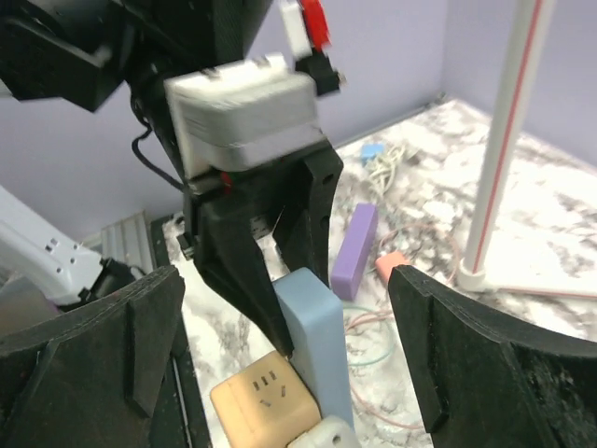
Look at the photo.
Q: On which side of the purple strip seen at (351, 261), right or left as the camera sees it, should a brace go so it doesn't tip when the gripper pulls it sideways?
A: left
Q: In the OpenGL convention, where the camera looks down the negative z axis, which object has a z value nearer to zero, the beige cube adapter or the purple strip seen at (351, 261)?
A: the beige cube adapter
Q: If the gripper traveled in a straight line from the camera to each object, which trip would be shorter, the purple strip seen at (351, 261) or the beige cube adapter?
A: the beige cube adapter
